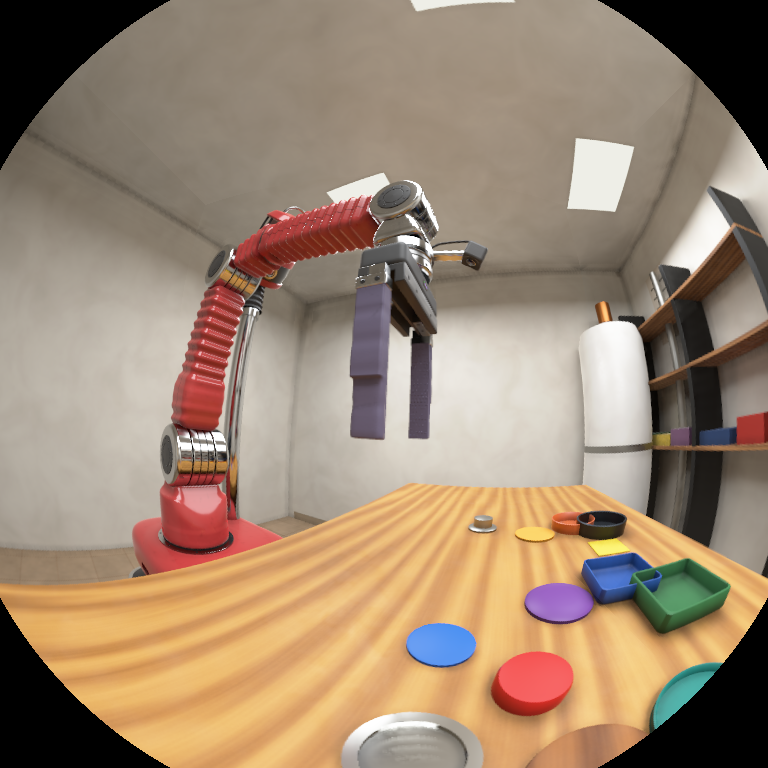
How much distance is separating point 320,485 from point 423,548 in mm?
2516

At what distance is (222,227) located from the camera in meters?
1.731

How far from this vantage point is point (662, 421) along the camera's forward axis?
1.298 m

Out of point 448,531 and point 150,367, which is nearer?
point 448,531

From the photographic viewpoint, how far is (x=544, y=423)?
196.0 cm

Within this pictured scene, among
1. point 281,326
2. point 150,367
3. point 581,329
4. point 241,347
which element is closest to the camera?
point 241,347

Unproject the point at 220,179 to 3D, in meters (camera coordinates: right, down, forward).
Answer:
(-1.161, -1.452, 1.225)

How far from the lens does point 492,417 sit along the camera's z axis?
215.5cm

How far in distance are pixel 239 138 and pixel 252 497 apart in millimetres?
3053

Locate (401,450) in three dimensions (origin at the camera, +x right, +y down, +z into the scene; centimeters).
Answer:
(16.4, 62.2, 242.2)

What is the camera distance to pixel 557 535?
413mm

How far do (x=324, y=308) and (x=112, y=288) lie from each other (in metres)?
2.397

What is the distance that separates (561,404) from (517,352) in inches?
24.16

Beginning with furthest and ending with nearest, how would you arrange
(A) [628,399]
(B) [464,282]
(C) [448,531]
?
(B) [464,282] > (A) [628,399] > (C) [448,531]

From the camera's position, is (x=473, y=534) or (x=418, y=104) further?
(x=418, y=104)

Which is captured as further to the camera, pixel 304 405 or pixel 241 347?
pixel 304 405

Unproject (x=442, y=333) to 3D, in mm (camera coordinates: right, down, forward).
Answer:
(564, -487, 2482)

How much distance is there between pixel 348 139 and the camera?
3.529 feet

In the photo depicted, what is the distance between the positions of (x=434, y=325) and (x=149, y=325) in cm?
220.8

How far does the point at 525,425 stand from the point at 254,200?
284.9 cm

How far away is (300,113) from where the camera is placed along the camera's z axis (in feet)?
2.808

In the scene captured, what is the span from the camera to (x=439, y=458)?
226.9cm

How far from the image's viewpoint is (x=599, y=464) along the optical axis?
138.0 cm
